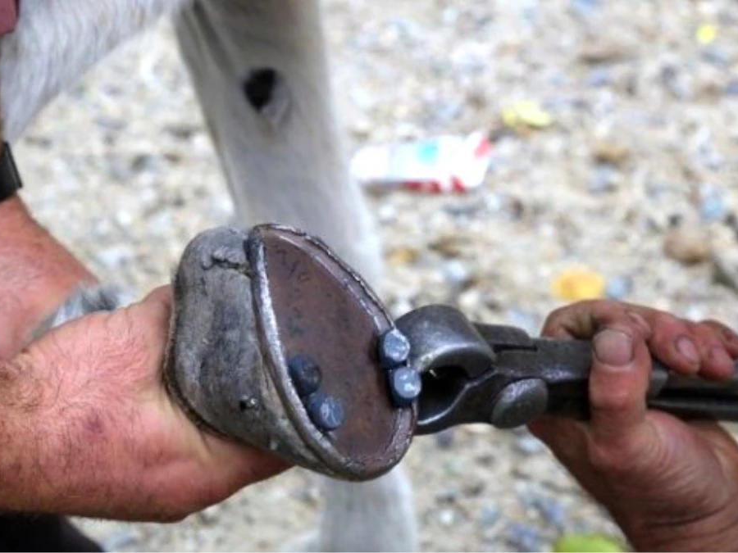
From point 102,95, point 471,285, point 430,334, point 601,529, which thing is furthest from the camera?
point 102,95

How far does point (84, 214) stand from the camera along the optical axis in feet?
10.5

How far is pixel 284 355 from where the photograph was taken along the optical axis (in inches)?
47.4

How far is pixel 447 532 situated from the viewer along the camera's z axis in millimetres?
2488

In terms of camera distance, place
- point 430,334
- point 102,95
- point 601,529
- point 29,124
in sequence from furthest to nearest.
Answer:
point 102,95
point 601,529
point 29,124
point 430,334

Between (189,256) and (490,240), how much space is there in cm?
180

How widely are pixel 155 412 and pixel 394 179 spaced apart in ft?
6.31

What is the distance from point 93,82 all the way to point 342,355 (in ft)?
8.27

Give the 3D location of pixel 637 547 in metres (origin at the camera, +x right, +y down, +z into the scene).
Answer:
(0.25, 0.25, 1.67)

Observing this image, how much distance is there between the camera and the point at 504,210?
10.3 ft

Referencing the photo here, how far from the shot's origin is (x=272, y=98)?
2074 millimetres

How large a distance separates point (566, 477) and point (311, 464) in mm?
1352

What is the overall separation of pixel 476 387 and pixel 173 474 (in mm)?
237

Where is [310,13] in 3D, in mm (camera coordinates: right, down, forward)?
(-66, -296, 2003)

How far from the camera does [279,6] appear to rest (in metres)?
1.96

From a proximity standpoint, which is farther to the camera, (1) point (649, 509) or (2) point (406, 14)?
(2) point (406, 14)

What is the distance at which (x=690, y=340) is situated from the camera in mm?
1562

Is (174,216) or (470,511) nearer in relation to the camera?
(470,511)

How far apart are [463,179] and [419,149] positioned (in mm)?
134

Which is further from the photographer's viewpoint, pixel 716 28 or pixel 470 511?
pixel 716 28

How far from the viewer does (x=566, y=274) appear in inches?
116

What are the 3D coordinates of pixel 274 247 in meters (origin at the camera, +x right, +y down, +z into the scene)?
(-0.07, -0.02, 1.26)

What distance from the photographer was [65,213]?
3.20 metres
